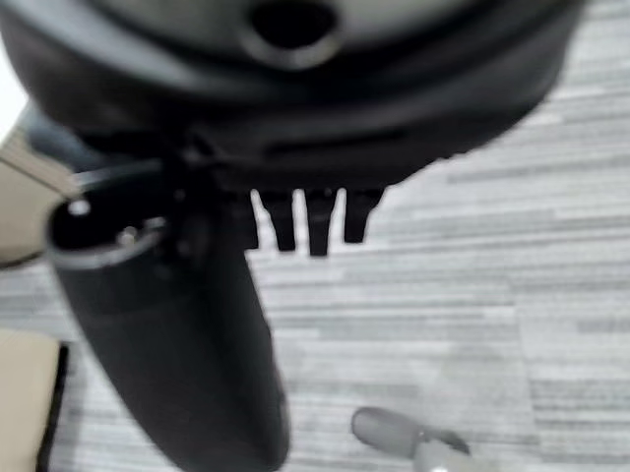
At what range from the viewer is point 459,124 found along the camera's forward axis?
0.172ft

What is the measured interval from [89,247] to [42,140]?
24 millimetres

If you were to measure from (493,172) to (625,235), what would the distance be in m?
0.251

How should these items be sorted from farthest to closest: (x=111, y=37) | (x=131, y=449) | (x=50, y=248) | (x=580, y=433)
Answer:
(x=131, y=449)
(x=580, y=433)
(x=50, y=248)
(x=111, y=37)

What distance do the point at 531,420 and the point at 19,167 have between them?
1076mm

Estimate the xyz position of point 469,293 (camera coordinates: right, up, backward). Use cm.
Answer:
(29.5, -9.2, -56.4)

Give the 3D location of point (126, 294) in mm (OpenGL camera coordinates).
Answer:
(-39, -10, -62)

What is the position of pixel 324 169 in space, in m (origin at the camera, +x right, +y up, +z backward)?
(0.002, 0.017, -0.065)

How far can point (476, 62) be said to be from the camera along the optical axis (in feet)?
0.147

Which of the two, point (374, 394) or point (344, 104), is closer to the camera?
point (344, 104)

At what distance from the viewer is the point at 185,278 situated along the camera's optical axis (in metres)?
0.065

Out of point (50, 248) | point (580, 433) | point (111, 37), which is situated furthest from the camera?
point (580, 433)

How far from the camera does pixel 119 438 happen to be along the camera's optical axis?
0.650m

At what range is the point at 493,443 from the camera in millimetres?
485

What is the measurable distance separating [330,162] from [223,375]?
60 mm

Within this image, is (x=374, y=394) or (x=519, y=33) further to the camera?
(x=374, y=394)

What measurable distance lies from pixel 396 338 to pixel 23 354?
0.731 m

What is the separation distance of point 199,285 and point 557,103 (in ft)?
2.808

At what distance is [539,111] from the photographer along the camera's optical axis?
64.2 cm

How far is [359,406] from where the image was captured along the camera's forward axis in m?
0.550

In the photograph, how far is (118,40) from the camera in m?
0.040

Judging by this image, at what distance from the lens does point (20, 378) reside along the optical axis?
56.1 cm

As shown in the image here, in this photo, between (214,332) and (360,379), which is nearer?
(214,332)
